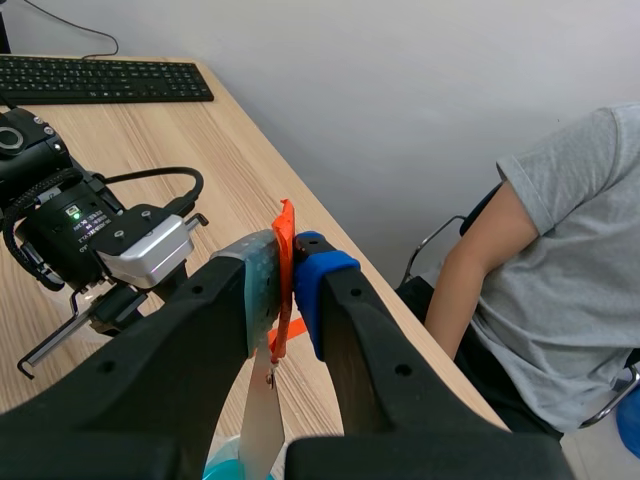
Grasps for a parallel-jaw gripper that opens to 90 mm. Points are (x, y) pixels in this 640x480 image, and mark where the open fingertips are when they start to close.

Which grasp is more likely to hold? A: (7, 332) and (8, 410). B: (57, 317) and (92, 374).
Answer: B

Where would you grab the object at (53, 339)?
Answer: [[45, 338], [70, 374]]

